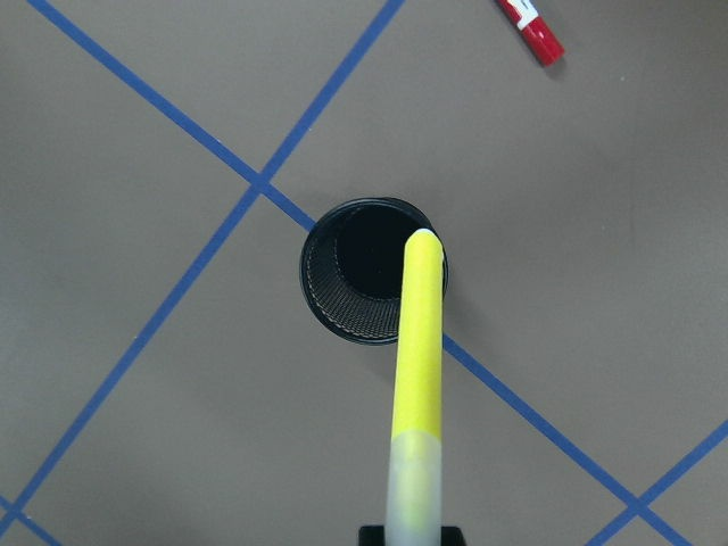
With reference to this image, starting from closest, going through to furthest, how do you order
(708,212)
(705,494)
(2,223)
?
(708,212) → (705,494) → (2,223)

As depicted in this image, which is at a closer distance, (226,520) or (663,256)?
(663,256)

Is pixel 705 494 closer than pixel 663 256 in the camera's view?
No

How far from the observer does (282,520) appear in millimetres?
460

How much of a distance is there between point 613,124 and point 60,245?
443mm

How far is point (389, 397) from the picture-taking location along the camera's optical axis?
1.405 feet

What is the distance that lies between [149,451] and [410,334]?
1.230ft

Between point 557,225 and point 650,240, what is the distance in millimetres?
66

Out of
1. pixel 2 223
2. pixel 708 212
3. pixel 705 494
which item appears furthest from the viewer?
pixel 2 223

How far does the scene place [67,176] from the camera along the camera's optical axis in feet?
1.400

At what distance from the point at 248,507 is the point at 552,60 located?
434mm

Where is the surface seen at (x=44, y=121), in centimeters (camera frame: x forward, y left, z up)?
(42.0, 25.6, 12.1)

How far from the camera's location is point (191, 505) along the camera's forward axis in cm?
46.9

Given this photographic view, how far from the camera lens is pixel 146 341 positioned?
1.460 feet

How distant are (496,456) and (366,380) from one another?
0.122 metres

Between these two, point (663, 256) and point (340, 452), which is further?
point (340, 452)

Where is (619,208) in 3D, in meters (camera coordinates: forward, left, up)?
(0.381, -0.185, 0.045)

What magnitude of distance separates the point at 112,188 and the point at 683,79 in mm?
433

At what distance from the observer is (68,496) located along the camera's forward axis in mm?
483

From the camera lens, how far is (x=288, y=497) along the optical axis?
0.456 meters

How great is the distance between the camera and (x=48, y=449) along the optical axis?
477 millimetres

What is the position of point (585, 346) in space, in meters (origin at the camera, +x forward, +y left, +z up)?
(0.401, -0.169, -0.058)

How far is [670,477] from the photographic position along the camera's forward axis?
0.412 m
